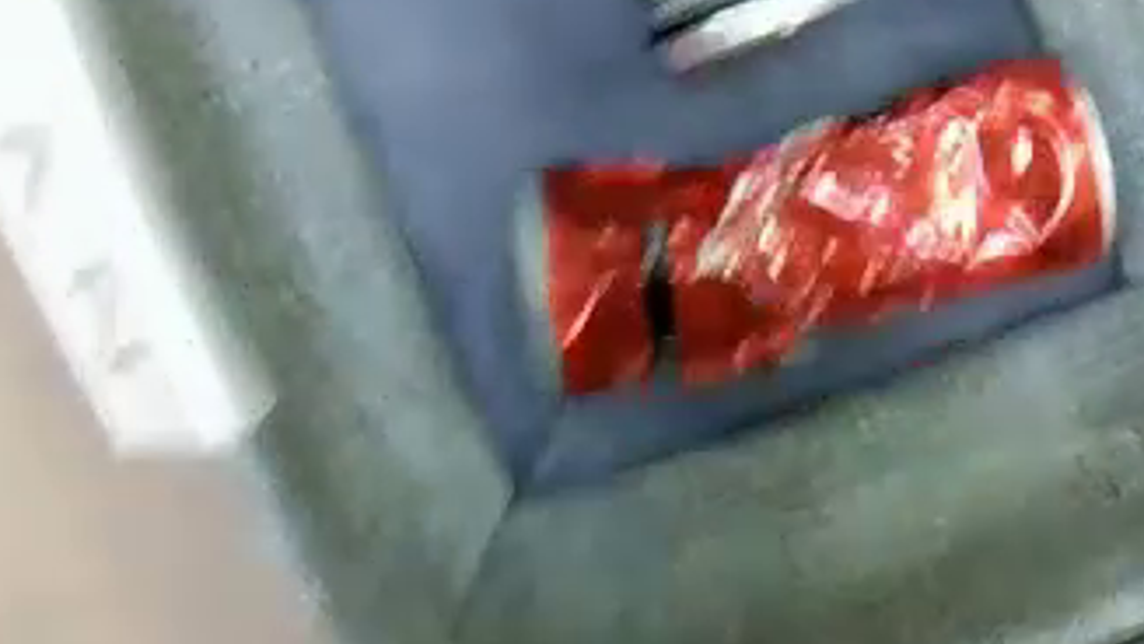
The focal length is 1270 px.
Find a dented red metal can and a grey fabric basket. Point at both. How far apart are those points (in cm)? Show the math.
Dented red metal can: at (823, 225), depth ≈ 25.6 cm
Grey fabric basket: at (963, 530), depth ≈ 27.7 cm
Gap across the image ≈ 7.3 cm
Depth gap = 27.7 - 25.6 = 2.1 cm
Total distance = √(gap across the image² + depth gap²) = √(7.3² + 2.1²) = 7.6 cm
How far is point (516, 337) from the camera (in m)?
0.297
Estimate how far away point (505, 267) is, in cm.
29.4
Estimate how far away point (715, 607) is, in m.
0.281
